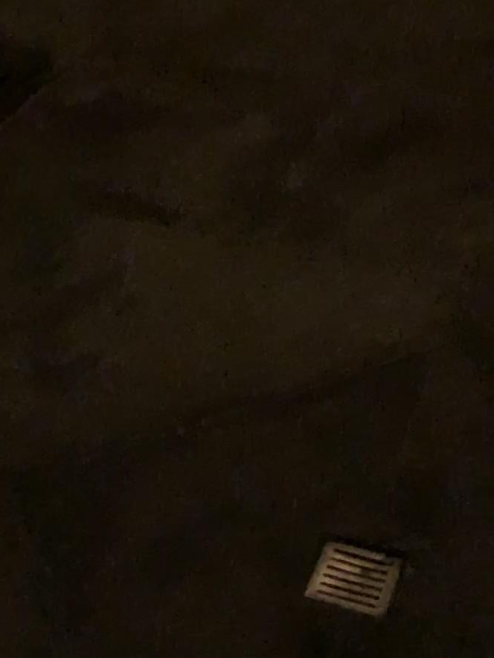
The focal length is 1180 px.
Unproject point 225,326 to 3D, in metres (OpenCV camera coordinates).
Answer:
(-0.05, 0.00, 2.65)

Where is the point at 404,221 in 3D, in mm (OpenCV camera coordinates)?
(403, -276, 3012)

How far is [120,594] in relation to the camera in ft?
6.63

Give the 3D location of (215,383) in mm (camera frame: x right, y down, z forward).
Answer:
(-68, 113, 2492)

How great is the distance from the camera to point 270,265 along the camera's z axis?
2.85 meters

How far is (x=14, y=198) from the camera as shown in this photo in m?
3.17

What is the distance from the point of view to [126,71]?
384 cm

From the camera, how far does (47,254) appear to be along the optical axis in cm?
293

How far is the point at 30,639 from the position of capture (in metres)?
1.95

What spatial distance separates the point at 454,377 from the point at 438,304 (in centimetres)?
27

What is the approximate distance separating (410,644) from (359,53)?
2.43 meters

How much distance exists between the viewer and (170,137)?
3.43 metres

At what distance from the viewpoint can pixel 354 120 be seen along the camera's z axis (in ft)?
11.4

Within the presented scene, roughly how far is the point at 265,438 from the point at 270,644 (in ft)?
1.68

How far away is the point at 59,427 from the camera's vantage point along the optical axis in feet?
7.83
